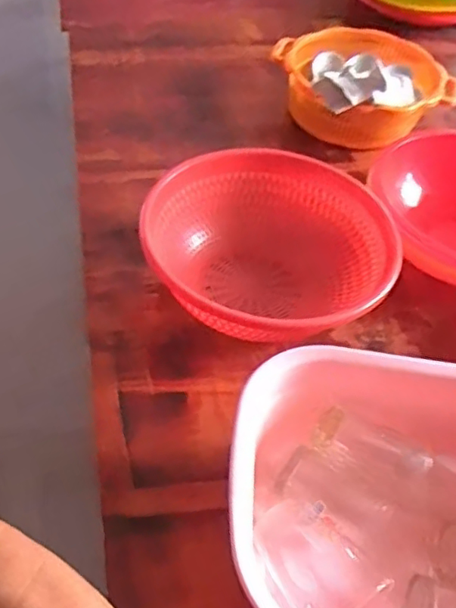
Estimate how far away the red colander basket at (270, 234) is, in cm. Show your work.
Edges: (141, 246), (402, 246)
True span: about 28.6 cm
Span in pixels = 402 - 141 = 261 px
Focal length: about 570 px
Depth = focal length * true span / span in pixels = 570 * 28.6 / 261 = 62.5 cm
